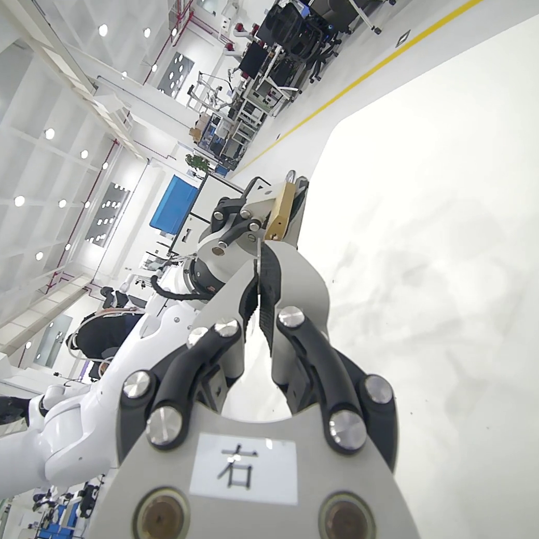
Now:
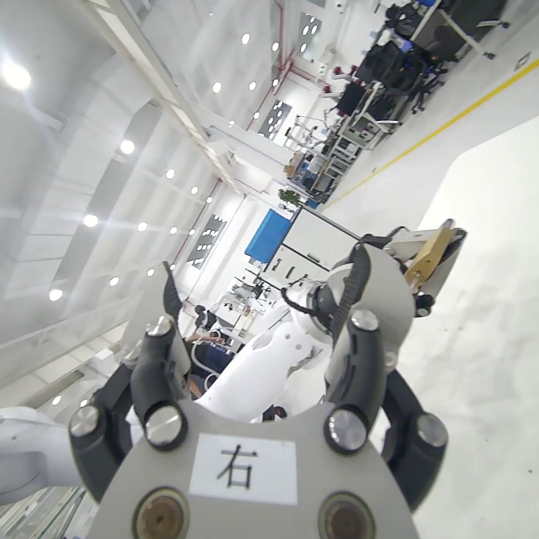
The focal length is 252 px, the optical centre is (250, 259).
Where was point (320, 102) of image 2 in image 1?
[224, 60]
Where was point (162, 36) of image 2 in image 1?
out of view
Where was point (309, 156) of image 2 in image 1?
[216, 119]
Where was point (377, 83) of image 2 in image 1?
[278, 46]
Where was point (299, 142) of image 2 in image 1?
[204, 103]
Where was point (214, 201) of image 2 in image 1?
[111, 167]
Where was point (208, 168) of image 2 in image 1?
[100, 127]
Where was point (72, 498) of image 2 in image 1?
out of view
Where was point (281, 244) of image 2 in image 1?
[190, 213]
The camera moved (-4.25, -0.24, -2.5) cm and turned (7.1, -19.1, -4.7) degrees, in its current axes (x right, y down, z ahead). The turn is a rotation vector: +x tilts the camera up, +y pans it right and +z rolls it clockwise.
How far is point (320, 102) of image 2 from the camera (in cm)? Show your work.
Match in image 1: (224, 60)
Lens distortion: too large to triangulate
Depth by eye ≈ 567.6 cm
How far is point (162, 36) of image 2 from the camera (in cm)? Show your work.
Match in image 1: out of view, so can't triangulate
Depth by eye ≈ 304.7 cm
